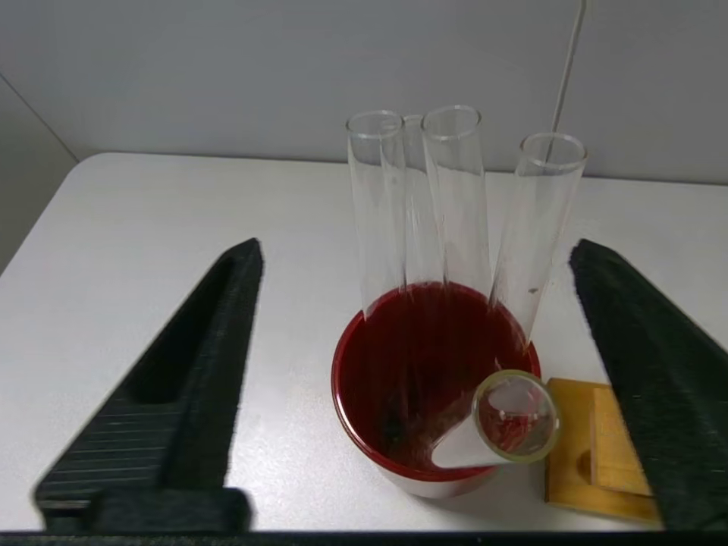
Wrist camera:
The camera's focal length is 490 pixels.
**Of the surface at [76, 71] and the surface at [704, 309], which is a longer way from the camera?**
surface at [76, 71]

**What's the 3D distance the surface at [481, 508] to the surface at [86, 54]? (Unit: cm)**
38.8

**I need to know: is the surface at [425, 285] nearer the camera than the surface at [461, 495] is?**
Yes.

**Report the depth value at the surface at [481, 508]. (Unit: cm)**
24.5

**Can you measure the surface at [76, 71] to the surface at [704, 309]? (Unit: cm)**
45.6

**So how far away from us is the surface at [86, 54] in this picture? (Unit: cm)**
34.7

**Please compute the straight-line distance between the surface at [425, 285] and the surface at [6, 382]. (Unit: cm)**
29.5

